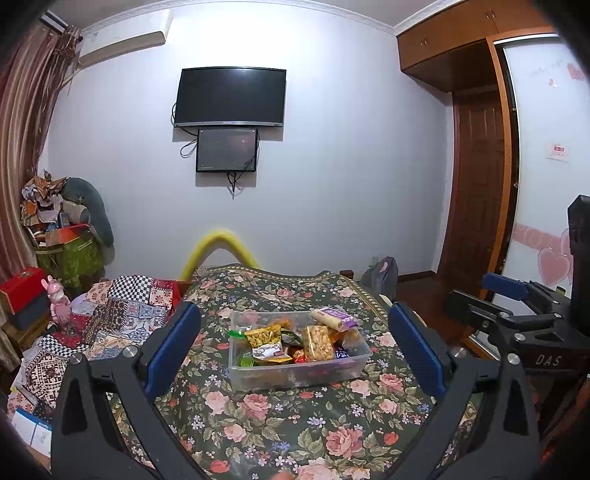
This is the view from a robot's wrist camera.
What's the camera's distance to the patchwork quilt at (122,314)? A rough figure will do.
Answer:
In this image, the depth of the patchwork quilt at (122,314) is roughly 72 centimeters.
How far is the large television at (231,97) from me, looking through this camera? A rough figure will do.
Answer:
The large television at (231,97) appears at a camera distance of 122 centimeters.
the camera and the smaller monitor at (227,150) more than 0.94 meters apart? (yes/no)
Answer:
yes
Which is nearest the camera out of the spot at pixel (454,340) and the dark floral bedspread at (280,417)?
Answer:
Checking the spot at pixel (454,340) against the dark floral bedspread at (280,417), the one with less depth is the dark floral bedspread at (280,417).
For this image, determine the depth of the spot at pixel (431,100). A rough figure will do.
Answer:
The depth of the spot at pixel (431,100) is 163 centimeters.
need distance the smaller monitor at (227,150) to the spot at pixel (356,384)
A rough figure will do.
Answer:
Taking depth into account, the smaller monitor at (227,150) and the spot at pixel (356,384) are 139 centimeters apart.
